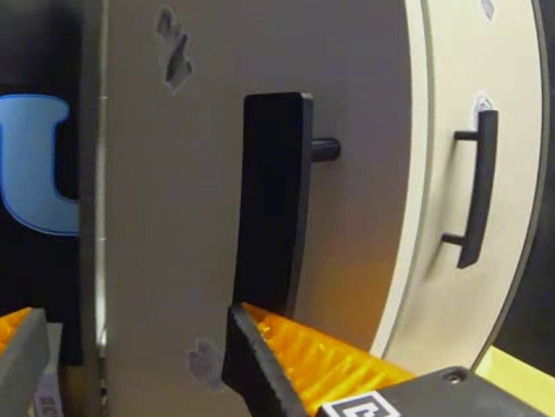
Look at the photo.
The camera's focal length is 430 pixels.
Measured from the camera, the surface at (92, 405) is 40.5 cm away.
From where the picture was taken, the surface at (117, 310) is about 35.1 cm away.
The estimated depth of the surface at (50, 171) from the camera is 73.1 cm.
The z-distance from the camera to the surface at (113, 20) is 28.6 cm.
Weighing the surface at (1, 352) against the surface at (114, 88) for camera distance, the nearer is the surface at (1, 352).
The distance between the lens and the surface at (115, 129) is 30.6 cm.
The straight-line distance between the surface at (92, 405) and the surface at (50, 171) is 54.1 cm.
